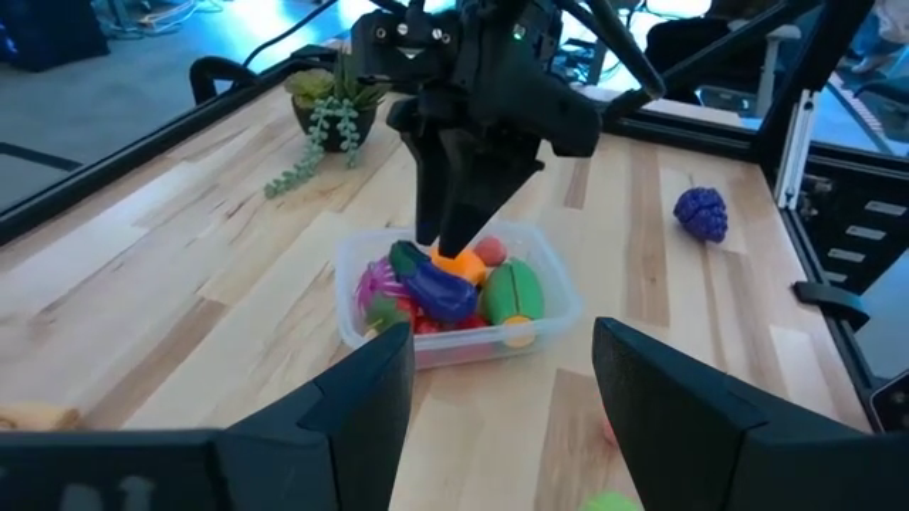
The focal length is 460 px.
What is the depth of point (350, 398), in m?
0.07
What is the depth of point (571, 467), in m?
0.30
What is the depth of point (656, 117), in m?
0.69
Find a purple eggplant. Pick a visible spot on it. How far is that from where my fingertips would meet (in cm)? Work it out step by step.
Where the fingertips would meet: at (501, 340), depth ≈ 11.0 cm
Purple eggplant: at (443, 293), depth ≈ 32.4 cm
Forward = object depth - fingertip depth = 32.4 - 11.0 = 21.4 cm
Right of the fingertips ≈ -2.1 cm
Down from the fingertips ≈ 0.4 cm
Distance = sqrt(forward^2 + right^2 + down^2) = sqrt(21.4^2 + (-2.1)^2 + 0.4^2) = 21.5 cm
